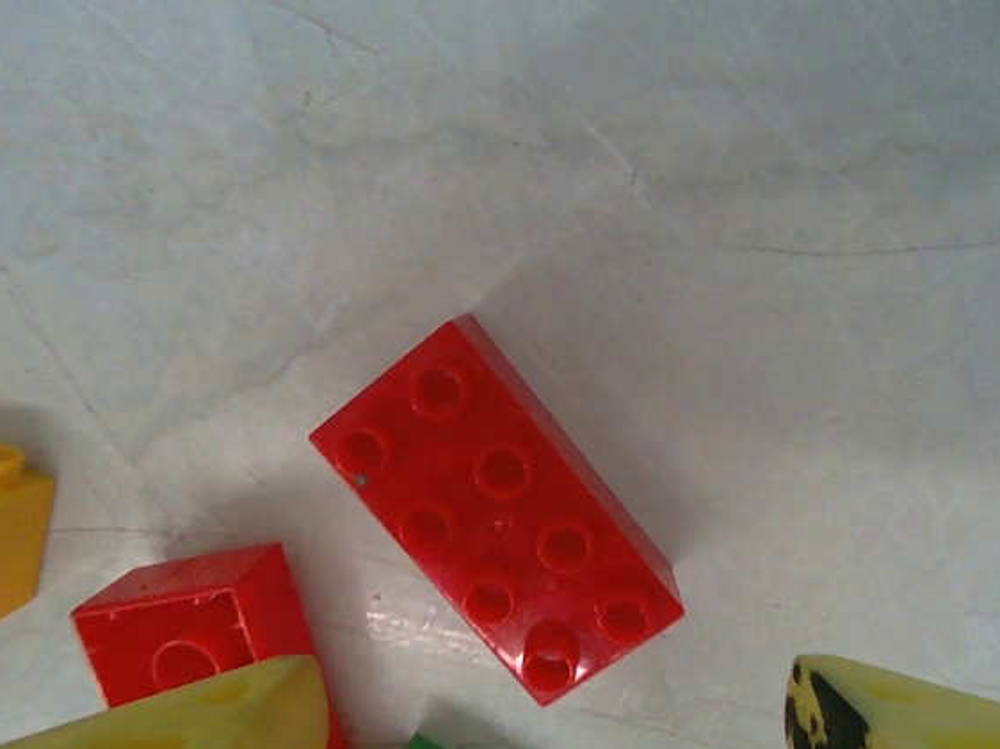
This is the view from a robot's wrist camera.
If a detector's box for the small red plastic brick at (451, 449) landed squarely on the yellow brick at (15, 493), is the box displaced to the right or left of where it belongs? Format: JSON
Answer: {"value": "left"}
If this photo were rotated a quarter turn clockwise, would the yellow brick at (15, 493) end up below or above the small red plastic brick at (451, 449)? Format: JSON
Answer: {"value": "above"}
